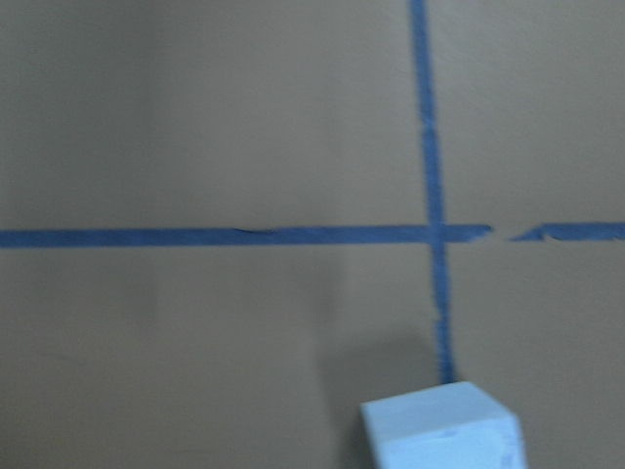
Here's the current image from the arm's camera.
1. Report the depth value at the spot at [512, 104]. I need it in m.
0.245
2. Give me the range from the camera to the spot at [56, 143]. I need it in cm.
23.8
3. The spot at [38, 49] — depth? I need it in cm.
24.7
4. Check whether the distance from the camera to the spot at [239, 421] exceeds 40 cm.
No
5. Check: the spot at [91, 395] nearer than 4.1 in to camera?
No
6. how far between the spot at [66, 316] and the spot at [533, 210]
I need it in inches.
10.0
